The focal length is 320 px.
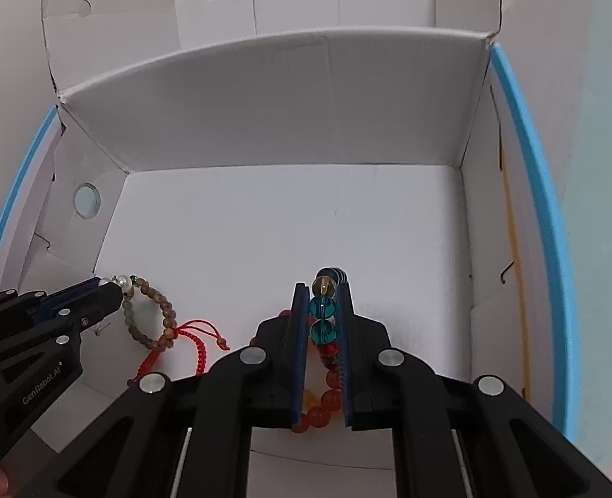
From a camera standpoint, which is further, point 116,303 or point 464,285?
point 464,285

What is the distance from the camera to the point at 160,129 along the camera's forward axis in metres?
0.23

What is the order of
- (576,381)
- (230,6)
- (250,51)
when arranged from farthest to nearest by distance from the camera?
(230,6), (250,51), (576,381)

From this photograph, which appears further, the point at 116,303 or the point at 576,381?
the point at 116,303

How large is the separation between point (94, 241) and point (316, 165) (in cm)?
22.5

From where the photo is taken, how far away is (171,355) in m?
0.22

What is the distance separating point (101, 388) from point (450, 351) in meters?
0.28

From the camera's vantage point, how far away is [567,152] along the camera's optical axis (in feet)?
0.69

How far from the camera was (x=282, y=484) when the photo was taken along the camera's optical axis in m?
0.18

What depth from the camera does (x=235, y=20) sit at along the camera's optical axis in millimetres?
332

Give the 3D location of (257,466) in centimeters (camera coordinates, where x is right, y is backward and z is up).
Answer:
(-3.6, -18.5, -15.1)

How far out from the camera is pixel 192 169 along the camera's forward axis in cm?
28.4

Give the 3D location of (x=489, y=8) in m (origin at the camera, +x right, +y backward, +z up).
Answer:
(0.100, -0.118, 0.129)

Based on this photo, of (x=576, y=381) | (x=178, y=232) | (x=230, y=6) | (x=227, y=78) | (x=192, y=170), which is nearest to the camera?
(x=576, y=381)

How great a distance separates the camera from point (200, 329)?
223mm

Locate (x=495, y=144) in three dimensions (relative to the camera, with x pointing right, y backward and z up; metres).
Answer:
(0.098, -0.139, 0.052)

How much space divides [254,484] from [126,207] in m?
0.27

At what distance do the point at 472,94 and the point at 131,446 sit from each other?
0.22 meters

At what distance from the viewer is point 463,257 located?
0.20 m

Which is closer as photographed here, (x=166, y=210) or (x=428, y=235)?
(x=428, y=235)

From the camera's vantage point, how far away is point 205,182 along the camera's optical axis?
0.903 feet

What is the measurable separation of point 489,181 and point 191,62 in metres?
0.20

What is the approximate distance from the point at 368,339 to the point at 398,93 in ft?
0.51
